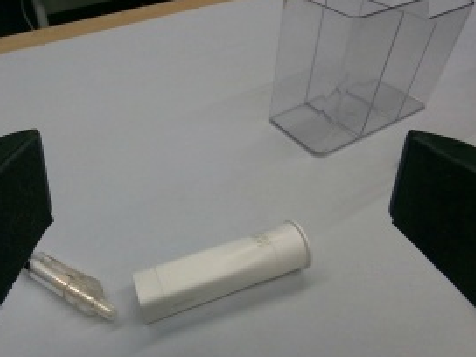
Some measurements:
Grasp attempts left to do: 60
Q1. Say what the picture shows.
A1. It shows a pale table with a white tube, a small shiny item and a clear divided container, seen between two dark gripper fingers.

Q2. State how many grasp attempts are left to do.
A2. There are 60 grasp attempts left to do.

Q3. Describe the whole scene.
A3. A white tube-like object with a flared rim at one end lies on a pale tabletop, next to a small clear and metallic-looking item at the lower left. A clear plastic container with dividers stands at the upper right. Dark gripper fingers come in from the left and right edges.

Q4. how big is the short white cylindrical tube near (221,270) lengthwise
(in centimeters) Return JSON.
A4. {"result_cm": 8.7}

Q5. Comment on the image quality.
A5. The picture is a little soft and grainy, but the main objects are still easy to make out.

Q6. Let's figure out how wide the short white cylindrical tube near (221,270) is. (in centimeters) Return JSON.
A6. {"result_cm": 2.4}

